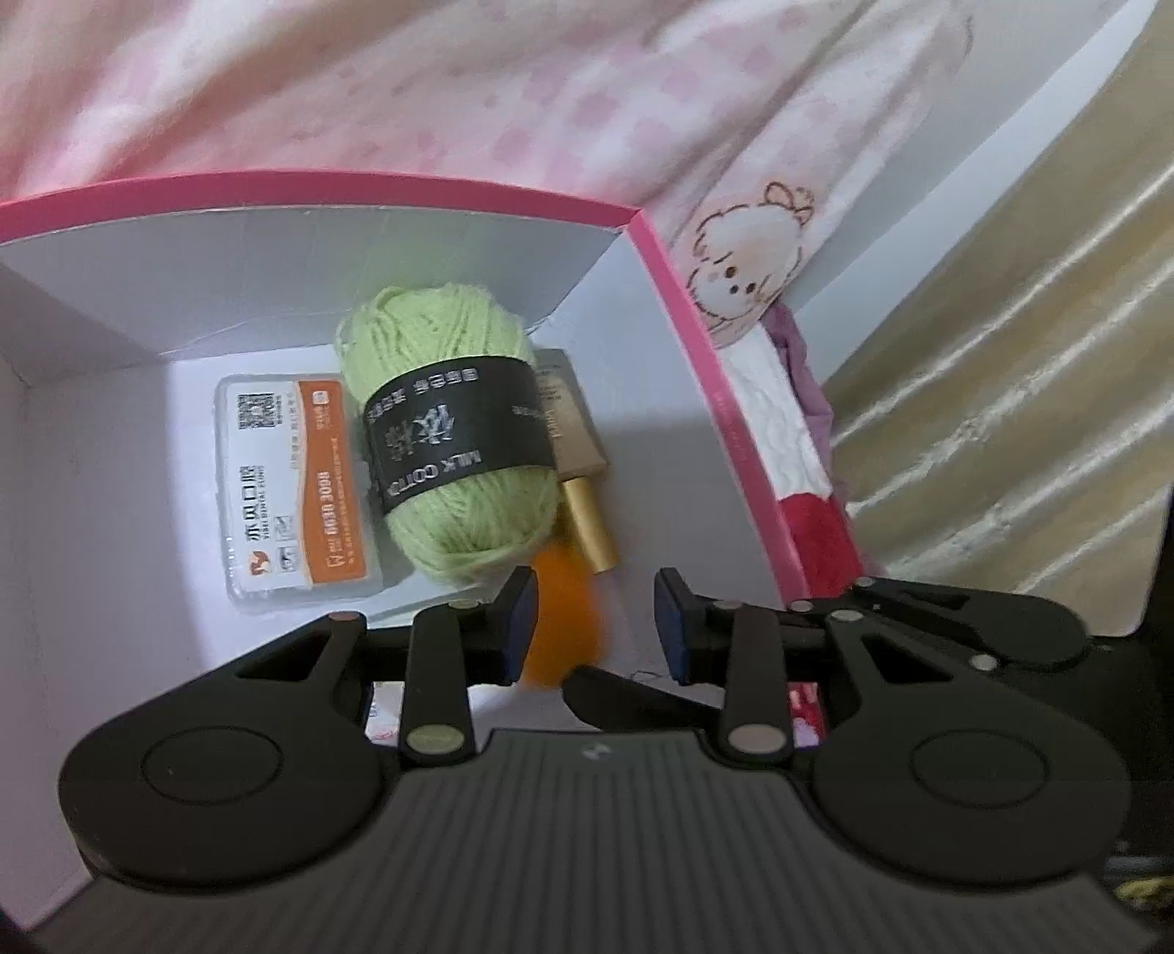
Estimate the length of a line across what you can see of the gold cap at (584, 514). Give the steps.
True size ≈ 4.5 cm
Edges: (571, 479), (605, 572)
Size in pixels = √((605 − 571)² + (572 − 479)²) = 99 px
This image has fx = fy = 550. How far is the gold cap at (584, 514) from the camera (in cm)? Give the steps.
Depth = focal length × true size / size in pixels = 550 × 4.5 / 99 = 25.0 cm
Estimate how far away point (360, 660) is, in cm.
8.2
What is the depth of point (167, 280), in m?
0.147
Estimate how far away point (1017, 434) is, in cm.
48.8
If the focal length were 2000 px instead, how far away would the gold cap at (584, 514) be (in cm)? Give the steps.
Depth = focal length × true size / size in pixels = 2000 × 4.5 / 99 = 90.9 cm
